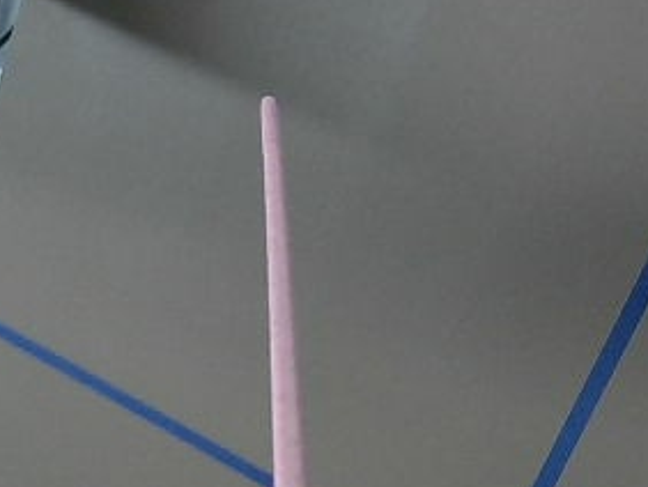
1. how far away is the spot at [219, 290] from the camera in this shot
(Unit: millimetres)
approx. 624 mm
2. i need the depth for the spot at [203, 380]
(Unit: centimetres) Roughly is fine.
approx. 64 cm
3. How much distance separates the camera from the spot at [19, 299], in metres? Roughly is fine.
approx. 0.67 m
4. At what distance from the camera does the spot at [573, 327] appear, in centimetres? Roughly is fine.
approx. 56 cm
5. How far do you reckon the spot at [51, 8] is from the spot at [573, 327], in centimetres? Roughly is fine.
approx. 35 cm
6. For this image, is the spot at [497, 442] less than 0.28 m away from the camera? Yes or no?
no
